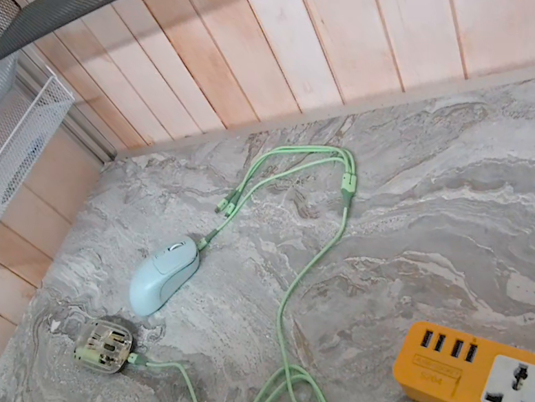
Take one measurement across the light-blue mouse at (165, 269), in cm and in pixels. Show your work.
True span ≈ 10.4 cm
Opposite edges: (131, 305), (193, 241)
Span in pixels = √((193 − 131)² + (305 − 241)²) = 89 px
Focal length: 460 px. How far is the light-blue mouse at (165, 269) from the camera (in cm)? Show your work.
Distance from the camera = focal length × true span / span in pixels = 460 × 10.4 / 89 = 53.8 cm
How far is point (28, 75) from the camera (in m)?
0.708
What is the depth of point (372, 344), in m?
0.400
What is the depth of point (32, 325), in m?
0.718
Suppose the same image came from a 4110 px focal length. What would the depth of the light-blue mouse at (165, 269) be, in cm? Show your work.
Distance from the camera = focal length × true span / span in pixels = 4110 × 10.4 / 89 = 480.3 cm
